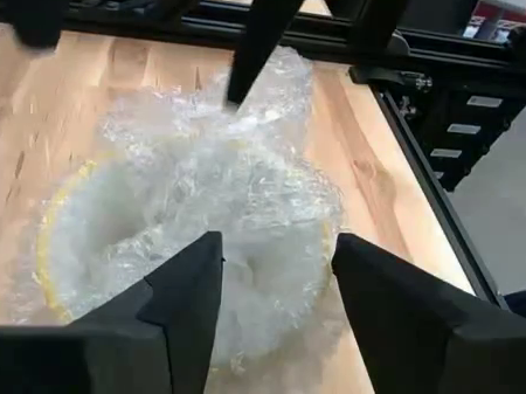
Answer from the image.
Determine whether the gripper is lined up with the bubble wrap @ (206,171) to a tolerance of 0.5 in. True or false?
False

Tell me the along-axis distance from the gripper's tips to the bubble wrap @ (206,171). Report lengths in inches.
Approx. 0.9 in

